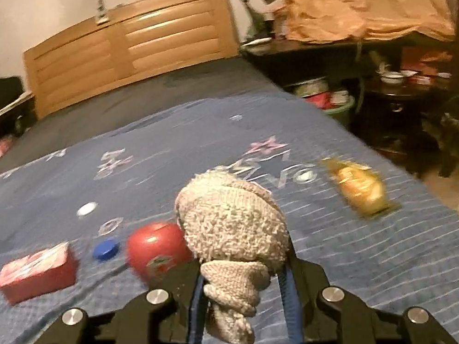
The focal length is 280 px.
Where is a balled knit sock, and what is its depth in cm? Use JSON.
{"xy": [231, 223], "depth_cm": 9.9}
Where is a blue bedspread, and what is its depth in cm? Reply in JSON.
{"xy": [405, 266], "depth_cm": 22.8}
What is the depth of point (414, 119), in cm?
123.9
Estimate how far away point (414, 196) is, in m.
0.318
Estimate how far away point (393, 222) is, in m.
0.283
